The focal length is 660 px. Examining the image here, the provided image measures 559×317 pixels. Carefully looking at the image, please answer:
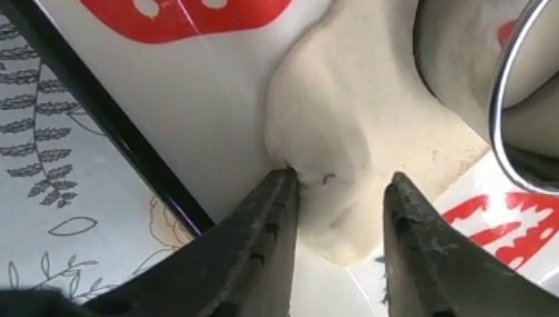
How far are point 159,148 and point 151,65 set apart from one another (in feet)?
0.06

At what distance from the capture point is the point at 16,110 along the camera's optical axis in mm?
129

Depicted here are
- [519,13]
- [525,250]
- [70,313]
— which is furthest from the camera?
[525,250]

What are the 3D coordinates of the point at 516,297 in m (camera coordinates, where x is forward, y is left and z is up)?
(0.078, -0.028, -0.017)

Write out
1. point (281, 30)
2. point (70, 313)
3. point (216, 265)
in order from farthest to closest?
point (281, 30), point (216, 265), point (70, 313)

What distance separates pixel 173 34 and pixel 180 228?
0.168 feet

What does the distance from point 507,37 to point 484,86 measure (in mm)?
12

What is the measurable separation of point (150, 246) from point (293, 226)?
0.04 meters

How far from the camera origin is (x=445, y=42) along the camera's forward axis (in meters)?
0.13

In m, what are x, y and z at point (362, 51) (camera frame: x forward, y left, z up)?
(0.142, -0.018, 0.023)

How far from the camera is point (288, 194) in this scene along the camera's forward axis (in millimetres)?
135

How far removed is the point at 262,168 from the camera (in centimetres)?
14.9

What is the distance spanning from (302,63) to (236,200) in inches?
1.36

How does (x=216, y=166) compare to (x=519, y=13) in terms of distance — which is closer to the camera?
(x=519, y=13)

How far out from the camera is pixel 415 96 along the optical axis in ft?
0.51

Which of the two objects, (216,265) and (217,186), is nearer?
(216,265)

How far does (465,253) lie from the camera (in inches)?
3.75

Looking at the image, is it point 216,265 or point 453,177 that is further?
point 453,177

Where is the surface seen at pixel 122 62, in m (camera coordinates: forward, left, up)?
(0.125, 0.029, 0.018)

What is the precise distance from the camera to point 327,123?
14.8cm

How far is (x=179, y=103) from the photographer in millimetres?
135

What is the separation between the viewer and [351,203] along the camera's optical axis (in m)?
0.16

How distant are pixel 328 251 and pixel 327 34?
0.06 metres
